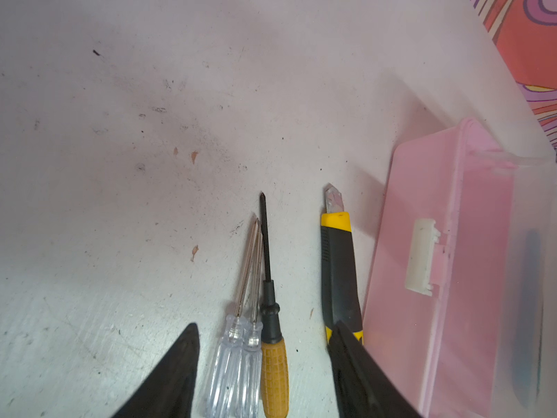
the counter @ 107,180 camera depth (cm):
13.6
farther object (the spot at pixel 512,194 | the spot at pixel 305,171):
spot at pixel 512,194
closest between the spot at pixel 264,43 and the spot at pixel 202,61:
spot at pixel 202,61
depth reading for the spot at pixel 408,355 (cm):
21.4
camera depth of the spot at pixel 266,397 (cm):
17.9
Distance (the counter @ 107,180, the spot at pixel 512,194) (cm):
36.4
